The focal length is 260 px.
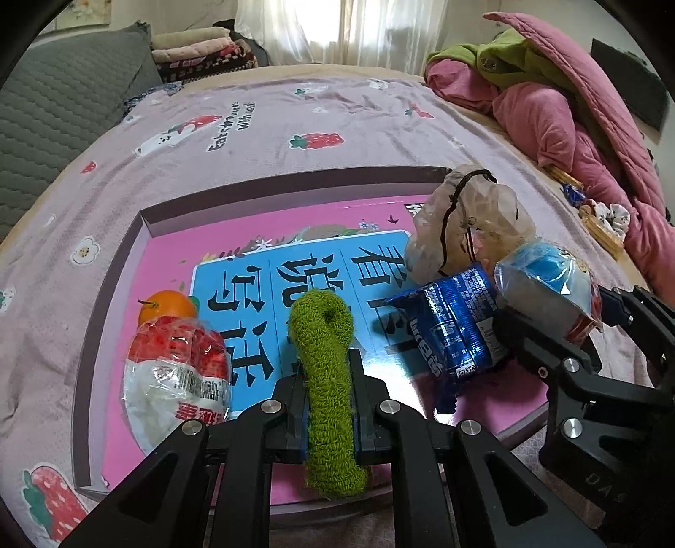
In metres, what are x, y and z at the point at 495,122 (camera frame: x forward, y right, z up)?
(0.536, 0.477, 0.491)

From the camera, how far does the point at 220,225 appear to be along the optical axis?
0.202 m

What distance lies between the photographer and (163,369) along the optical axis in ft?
0.255

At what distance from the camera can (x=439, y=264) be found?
133 mm

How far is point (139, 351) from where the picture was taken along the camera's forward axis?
8.0cm

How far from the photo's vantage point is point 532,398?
0.361 ft

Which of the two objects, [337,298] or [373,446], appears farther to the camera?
[337,298]

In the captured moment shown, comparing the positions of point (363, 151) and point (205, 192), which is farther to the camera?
point (363, 151)

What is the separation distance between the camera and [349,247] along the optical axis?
18.5 centimetres

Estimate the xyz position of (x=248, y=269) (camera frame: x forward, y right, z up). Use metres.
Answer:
(0.172, -0.058, 0.014)

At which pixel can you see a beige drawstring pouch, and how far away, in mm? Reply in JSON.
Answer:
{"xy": [464, 219], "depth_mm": 125}

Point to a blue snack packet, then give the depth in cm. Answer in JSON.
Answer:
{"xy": [449, 324], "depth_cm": 11.1}

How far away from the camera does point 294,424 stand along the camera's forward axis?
72mm

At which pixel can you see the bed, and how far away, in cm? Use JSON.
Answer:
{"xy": [295, 126], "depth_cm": 34.4}

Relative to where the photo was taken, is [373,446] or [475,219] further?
[475,219]

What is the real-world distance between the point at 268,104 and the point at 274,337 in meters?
0.494

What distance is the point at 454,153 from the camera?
317 millimetres

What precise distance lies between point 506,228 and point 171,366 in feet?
0.586

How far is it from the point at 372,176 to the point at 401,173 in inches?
1.15

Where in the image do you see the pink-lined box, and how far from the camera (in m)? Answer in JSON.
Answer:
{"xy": [168, 252], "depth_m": 0.183}

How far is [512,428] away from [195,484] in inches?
5.74
